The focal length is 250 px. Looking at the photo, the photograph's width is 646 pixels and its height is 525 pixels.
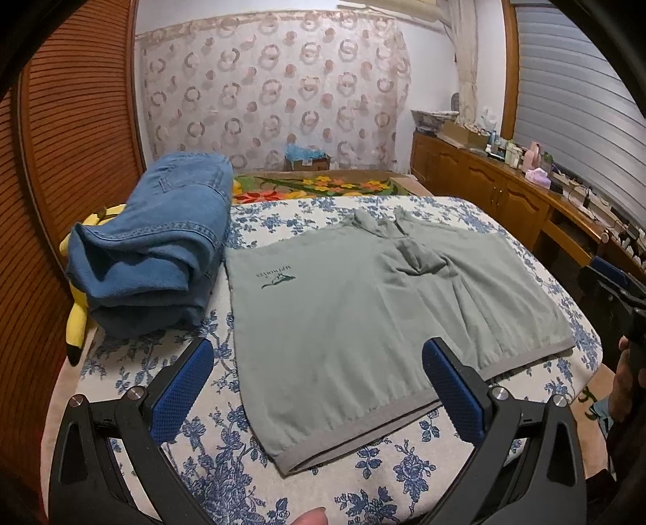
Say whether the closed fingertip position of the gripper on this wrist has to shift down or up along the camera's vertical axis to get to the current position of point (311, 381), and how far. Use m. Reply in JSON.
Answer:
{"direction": "down", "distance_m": 0.051}

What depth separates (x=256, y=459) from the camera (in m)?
0.133

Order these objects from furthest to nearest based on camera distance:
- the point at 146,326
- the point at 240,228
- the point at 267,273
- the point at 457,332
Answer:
the point at 240,228 → the point at 267,273 → the point at 457,332 → the point at 146,326

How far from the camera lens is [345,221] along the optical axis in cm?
37.4

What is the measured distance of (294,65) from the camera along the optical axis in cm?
143.7

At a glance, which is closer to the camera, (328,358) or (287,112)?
(328,358)

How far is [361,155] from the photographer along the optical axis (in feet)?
6.436

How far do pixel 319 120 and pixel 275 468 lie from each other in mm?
2111

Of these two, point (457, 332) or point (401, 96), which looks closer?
point (457, 332)

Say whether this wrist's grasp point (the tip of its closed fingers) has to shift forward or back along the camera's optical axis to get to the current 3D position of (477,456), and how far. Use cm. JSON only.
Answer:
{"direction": "back", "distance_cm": 9.1}

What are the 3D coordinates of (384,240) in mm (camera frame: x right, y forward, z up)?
(93, 337, 42)

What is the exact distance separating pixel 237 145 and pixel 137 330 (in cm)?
196.2

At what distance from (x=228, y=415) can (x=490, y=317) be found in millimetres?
274

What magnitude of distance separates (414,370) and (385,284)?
0.108 meters

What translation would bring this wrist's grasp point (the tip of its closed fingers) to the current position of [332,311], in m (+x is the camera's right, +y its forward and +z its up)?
(0.015, 0.109, -0.004)

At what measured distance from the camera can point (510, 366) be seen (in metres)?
0.177

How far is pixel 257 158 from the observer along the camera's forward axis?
6.128 ft

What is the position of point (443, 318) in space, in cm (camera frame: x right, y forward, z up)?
(13.0, 23.1, -4.8)

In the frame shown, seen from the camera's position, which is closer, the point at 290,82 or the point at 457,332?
the point at 457,332

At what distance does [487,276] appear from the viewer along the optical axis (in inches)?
10.64

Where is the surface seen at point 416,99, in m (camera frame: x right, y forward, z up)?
(0.872, 1.684, 1.499)

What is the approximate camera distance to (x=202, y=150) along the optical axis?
173.0cm

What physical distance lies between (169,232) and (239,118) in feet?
6.289

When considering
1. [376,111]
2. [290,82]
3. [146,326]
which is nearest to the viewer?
[146,326]

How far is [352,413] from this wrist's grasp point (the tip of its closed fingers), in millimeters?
79

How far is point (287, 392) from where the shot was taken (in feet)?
0.570

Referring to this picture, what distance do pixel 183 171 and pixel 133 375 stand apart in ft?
0.848
